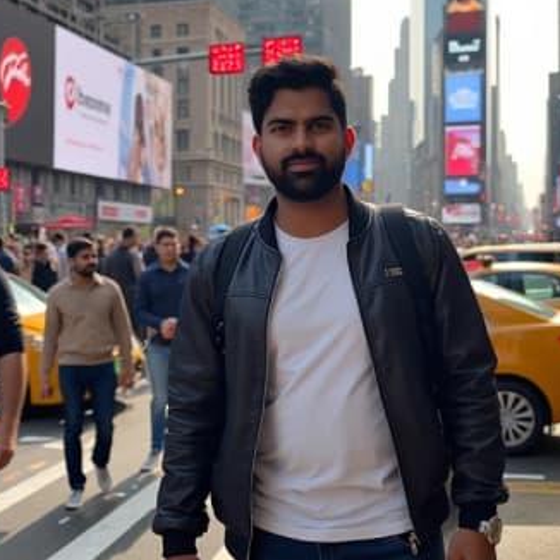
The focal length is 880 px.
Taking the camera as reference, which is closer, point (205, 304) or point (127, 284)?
point (205, 304)

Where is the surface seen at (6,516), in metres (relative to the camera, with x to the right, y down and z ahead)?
(-1.82, 1.55, 6.06)

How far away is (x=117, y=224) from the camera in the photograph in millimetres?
63225

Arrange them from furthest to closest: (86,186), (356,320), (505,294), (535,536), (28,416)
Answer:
(86,186)
(28,416)
(505,294)
(535,536)
(356,320)

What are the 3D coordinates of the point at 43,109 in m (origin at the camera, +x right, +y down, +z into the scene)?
(-12.94, -9.39, 48.01)

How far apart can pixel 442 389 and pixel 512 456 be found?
227 inches

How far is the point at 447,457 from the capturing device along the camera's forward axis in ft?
7.07

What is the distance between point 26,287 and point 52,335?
4241mm

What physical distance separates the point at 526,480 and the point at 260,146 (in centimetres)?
535

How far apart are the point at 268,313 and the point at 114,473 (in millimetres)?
5377

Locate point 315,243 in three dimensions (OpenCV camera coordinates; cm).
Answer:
(9, -9, 216)

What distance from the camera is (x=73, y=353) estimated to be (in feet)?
21.1

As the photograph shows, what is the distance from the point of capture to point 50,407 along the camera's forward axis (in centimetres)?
970

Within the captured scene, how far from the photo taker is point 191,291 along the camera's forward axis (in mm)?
2265

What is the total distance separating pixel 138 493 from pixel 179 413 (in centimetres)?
452

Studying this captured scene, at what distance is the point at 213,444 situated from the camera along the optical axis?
2256 mm

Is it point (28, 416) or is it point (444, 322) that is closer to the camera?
point (444, 322)

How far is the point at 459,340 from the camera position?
210cm

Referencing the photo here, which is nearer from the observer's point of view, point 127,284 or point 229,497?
point 229,497

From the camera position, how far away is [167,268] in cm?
743

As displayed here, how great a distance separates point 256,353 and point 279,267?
0.70 ft

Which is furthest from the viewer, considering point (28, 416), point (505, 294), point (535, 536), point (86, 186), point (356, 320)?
point (86, 186)

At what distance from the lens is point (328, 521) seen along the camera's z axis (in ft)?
6.93
